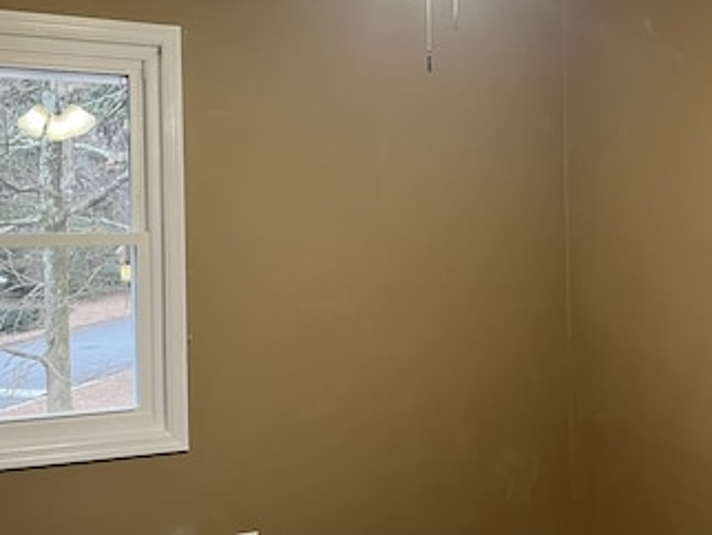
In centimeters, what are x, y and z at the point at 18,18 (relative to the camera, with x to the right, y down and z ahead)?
(-108, -80, 334)

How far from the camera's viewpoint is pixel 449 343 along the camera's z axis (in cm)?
416

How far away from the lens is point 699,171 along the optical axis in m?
3.83

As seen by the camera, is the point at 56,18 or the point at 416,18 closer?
the point at 56,18

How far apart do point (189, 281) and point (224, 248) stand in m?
0.17

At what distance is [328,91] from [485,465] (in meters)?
1.59

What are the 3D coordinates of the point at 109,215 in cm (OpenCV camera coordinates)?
(-85, -18, 360)

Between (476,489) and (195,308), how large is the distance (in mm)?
1380

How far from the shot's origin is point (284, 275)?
382 cm

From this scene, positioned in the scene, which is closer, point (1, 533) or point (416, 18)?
point (1, 533)

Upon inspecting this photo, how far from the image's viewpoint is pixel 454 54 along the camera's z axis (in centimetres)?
417

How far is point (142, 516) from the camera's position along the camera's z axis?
3577mm

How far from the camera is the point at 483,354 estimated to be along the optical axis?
424 cm

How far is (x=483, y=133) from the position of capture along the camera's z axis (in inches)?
167

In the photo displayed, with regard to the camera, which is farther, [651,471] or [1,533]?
[651,471]

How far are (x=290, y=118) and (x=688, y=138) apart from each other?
4.69ft

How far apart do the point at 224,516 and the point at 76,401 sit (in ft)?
2.16

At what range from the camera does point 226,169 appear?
370 cm

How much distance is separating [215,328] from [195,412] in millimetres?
296

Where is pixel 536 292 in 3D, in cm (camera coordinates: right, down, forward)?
(73, 10, 437)

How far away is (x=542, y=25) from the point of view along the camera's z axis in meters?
4.38
